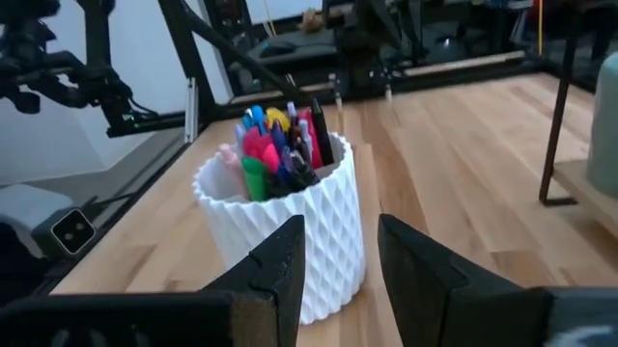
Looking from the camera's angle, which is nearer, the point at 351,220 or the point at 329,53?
the point at 351,220

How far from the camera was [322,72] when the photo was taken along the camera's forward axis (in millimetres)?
986

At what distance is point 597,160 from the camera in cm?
24.8

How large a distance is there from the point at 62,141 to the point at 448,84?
3018mm

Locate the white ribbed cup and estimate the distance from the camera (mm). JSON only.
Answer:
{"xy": [327, 241], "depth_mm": 211}

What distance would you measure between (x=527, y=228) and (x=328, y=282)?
7.95 inches

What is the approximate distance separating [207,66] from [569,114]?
682mm

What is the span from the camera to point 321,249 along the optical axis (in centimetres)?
21.1

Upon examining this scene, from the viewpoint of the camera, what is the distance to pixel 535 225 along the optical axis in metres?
0.293

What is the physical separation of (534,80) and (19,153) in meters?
3.401

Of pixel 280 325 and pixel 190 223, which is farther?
pixel 190 223

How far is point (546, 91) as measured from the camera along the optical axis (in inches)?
21.72

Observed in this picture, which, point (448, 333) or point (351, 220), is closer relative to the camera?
point (448, 333)

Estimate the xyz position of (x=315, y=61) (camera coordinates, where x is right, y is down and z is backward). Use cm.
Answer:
(0.0, -34.9, -96.6)

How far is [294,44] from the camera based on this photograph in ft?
3.503

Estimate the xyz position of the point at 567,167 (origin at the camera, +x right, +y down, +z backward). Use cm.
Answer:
(23.3, -0.6, -28.7)

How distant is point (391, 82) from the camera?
0.688 meters

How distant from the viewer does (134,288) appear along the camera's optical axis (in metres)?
0.318
